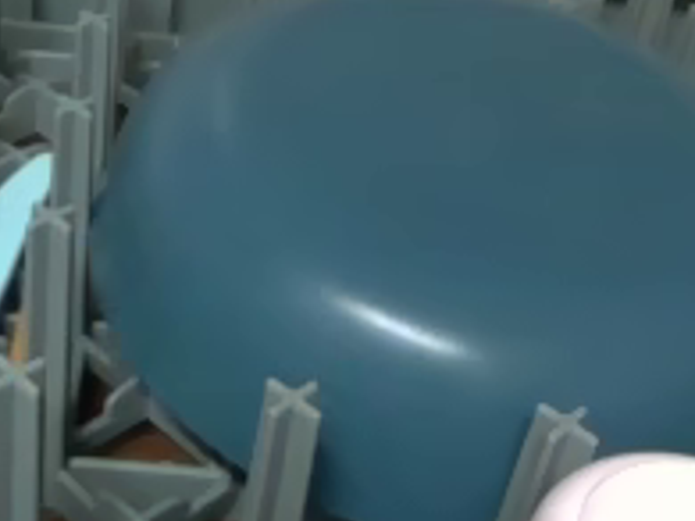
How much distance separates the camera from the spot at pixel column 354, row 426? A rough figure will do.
About 25 cm.
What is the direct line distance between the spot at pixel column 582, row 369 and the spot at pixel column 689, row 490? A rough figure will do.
About 6 cm.
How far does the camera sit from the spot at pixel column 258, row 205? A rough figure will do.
About 27 cm.
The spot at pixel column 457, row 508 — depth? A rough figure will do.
About 26 cm.
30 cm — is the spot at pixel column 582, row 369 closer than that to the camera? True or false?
True.
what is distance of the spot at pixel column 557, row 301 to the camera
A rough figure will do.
About 26 cm.
